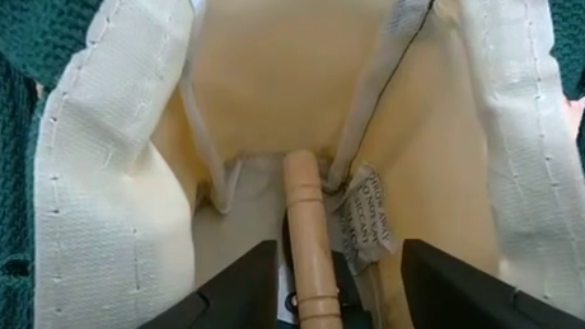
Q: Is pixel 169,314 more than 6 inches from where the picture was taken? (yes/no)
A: no
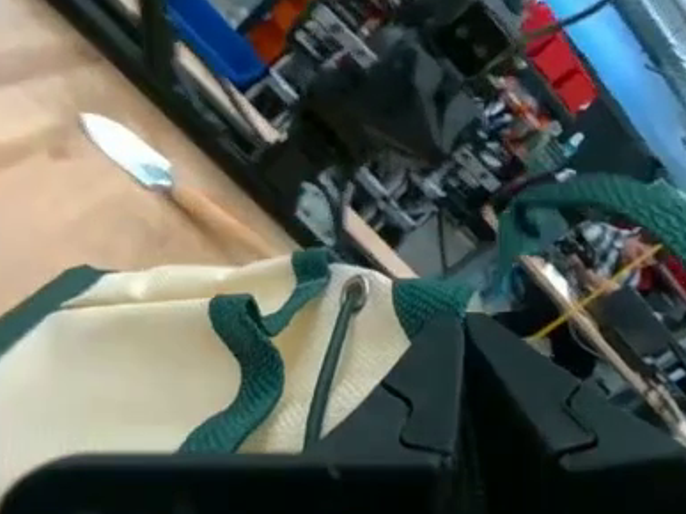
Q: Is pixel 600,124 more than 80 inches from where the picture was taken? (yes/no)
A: yes
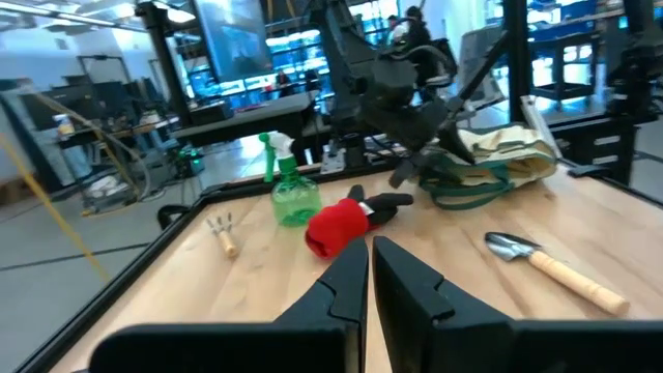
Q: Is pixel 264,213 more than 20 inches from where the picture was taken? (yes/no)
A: yes
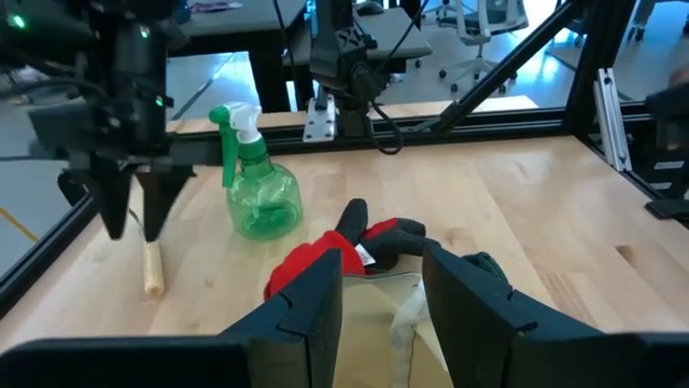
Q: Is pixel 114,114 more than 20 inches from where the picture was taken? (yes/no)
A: no
